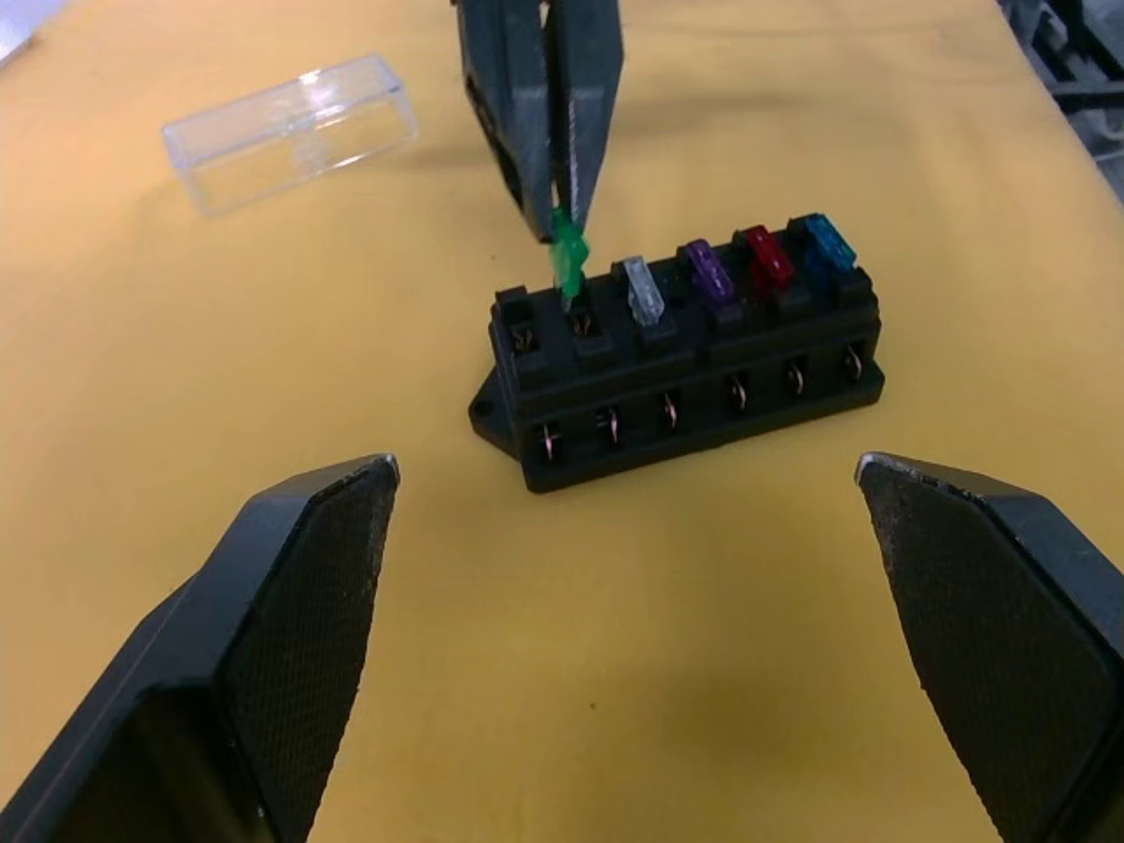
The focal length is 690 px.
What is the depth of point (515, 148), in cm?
14.8
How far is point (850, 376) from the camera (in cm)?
17.3
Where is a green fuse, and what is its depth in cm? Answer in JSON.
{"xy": [568, 250], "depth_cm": 15.6}
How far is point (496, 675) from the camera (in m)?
0.143
